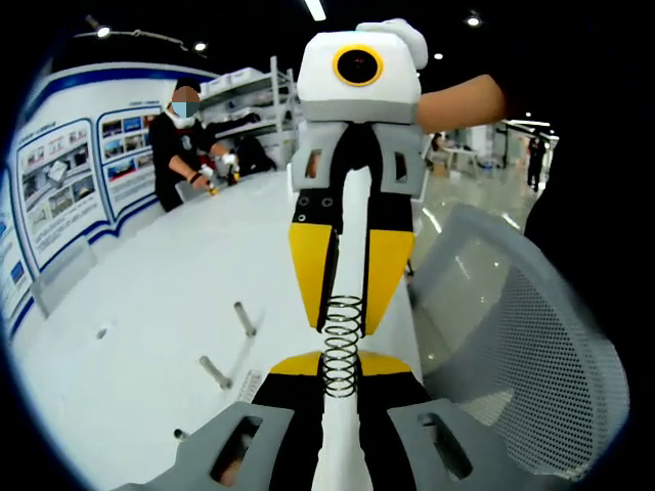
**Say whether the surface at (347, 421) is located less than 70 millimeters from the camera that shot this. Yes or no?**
No

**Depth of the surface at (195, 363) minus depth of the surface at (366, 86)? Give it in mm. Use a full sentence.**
The depth gap between the surface at (366, 86) and the farther surface at (195, 363) is 130 millimeters.

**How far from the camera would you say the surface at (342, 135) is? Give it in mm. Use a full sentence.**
Looking through the camera, the surface at (342, 135) is about 124 millimeters away.

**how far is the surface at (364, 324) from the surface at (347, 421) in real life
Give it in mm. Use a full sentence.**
The straight-line distance between the surface at (347, 421) and the surface at (364, 324) is 162 millimeters.

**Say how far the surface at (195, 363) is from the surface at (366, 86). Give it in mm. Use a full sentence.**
The estimated distance from the surface at (366, 86) to the surface at (195, 363) is 351 millimeters.

